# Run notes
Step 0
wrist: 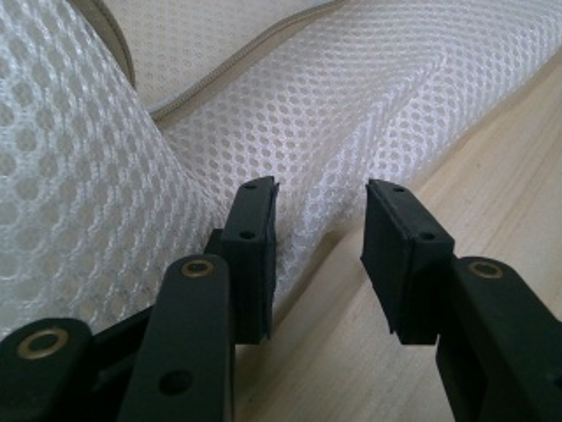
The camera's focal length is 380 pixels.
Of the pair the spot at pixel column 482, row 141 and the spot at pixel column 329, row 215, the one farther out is the spot at pixel column 482, row 141.
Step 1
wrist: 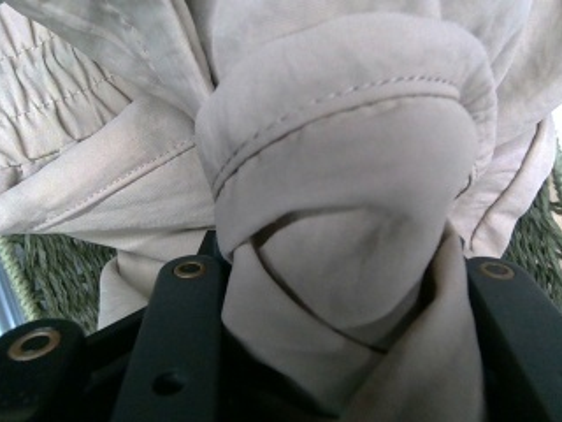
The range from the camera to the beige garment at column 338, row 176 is 0.065 m.
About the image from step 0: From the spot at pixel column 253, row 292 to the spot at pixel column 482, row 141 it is 0.116 m.
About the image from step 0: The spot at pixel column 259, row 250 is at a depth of 0.076 m.
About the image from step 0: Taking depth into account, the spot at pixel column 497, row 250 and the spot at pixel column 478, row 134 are 0.047 m apart.
